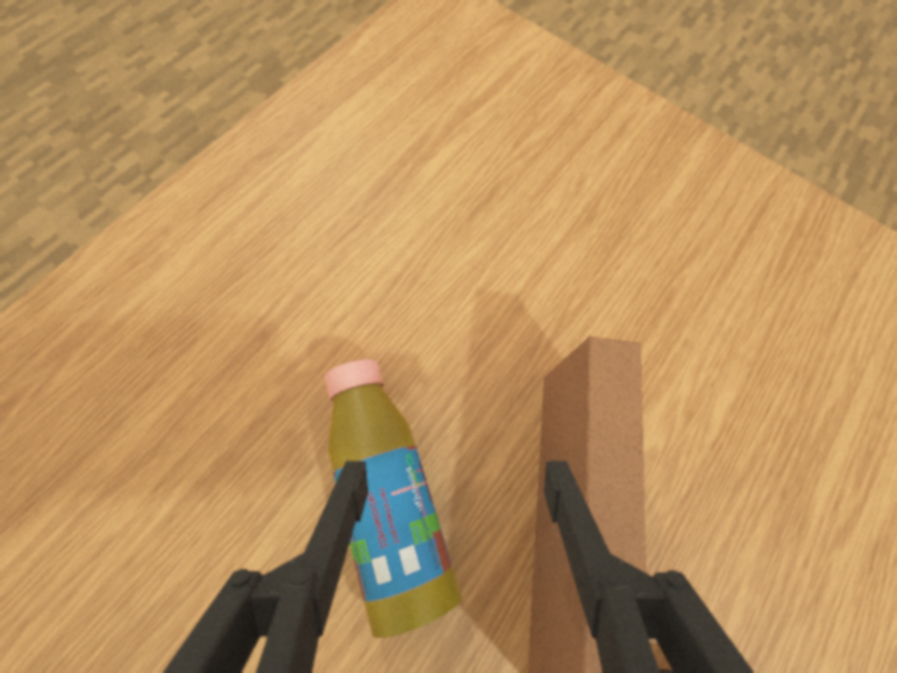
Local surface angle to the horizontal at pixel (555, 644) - 90 deg
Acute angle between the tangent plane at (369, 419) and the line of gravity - 67 deg
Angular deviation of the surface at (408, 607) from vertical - 87 deg
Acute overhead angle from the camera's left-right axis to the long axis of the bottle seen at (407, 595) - 72 deg
